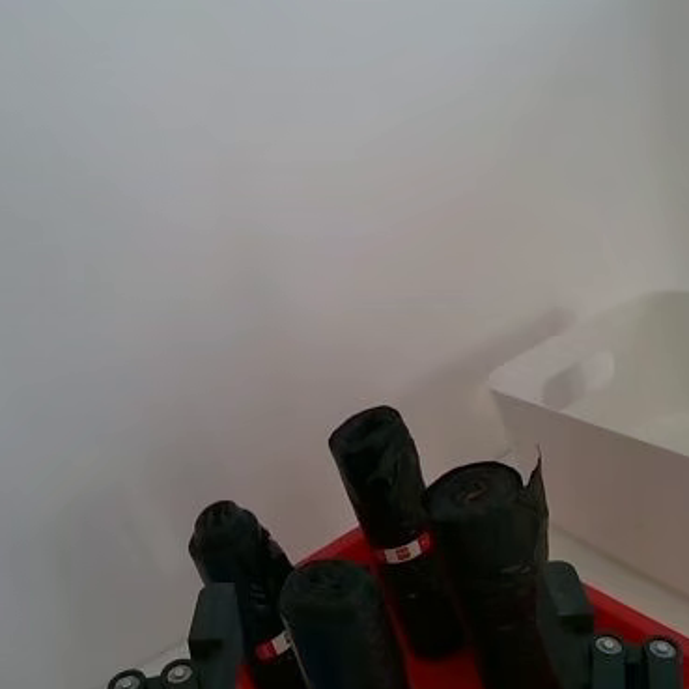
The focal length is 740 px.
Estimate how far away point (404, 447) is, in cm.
40.3
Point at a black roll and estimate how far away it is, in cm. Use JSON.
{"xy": [374, 449], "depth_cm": 39.4}
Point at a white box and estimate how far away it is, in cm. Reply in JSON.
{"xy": [660, 407], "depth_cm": 61.9}
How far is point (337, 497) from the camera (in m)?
0.588
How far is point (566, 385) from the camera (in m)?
0.586
